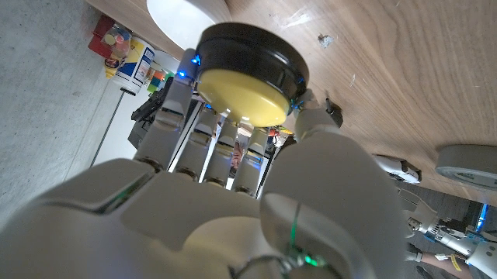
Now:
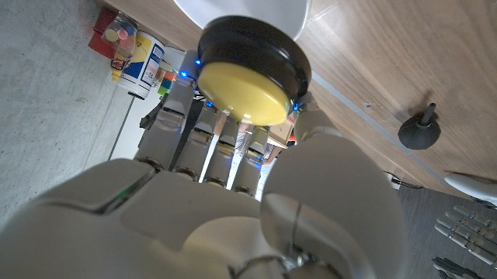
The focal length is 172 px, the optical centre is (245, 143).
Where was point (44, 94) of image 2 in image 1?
[50, 86]
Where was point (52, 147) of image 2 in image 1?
[50, 135]
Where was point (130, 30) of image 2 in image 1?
[125, 36]
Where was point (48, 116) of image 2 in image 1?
[50, 106]
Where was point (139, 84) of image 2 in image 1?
[132, 81]
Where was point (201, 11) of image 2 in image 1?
[180, 38]
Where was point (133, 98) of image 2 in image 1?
[122, 94]
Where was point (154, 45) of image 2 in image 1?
[146, 48]
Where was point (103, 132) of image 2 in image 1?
[93, 126]
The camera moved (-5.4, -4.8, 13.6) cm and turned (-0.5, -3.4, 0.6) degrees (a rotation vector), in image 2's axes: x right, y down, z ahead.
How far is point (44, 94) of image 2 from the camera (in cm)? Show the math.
Same point in image 1: (50, 86)
Lens distortion: small
Corrected for the turn = (50, 86) rotated by (0.5, 3.4, -0.6) degrees = (71, 90)
Shift in x = 71 − 44 = 27 px
Pixels from centre = 71 − 245 = -174 px
Depth = (focal length × move right − pixels from centre × move ahead) ÷ shift = (172 × (-5.4) − (-174) × 13.6) ÷ 27 = (-928.8 − (-2366.4)) ÷ 27 = 1437.6 ÷ 27 = 53.2 cm
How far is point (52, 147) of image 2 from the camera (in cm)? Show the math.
Same point in image 1: (50, 135)
Lens distortion: small
Corrected for the turn = (50, 135) rotated by (0.5, 3.4, -0.6) degrees = (72, 136)
Shift in x = 72 − 52 = 20 px
Pixels from centre = 72 − 245 = -173 px
Depth = (focal length × move right − pixels from centre × move ahead) ÷ shift = (172 × (-5.4) − (-173) × 13.6) ÷ 20 = (-928.8 − (-2352.8)) ÷ 20 = 1424 ÷ 20 = 71.2 cm
